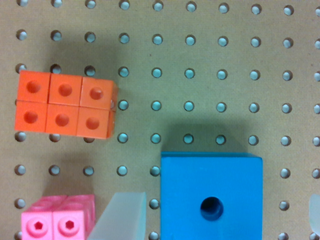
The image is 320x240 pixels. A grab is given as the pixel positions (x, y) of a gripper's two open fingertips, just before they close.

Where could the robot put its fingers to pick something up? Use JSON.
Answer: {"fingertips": [[70, 147], [79, 63]]}

